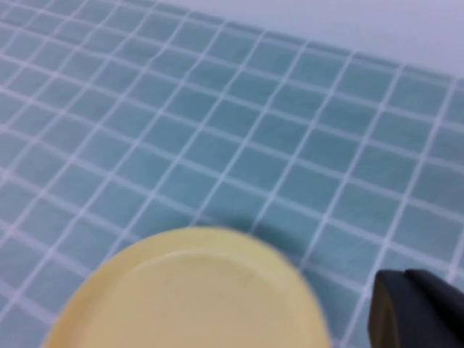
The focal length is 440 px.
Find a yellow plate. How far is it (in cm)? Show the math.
Position in the image: (199, 286)
Edges: (80, 287), (307, 287)
Span in pixels = 307 - 80 = 227 px
True span ≈ 16.4 cm
Distance from the camera = focal length · true span / span in pixels = 440 · 16.4 / 227 = 31.8 cm
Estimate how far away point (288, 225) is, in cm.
33.1
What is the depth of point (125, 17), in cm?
49.4
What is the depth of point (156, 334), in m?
0.306
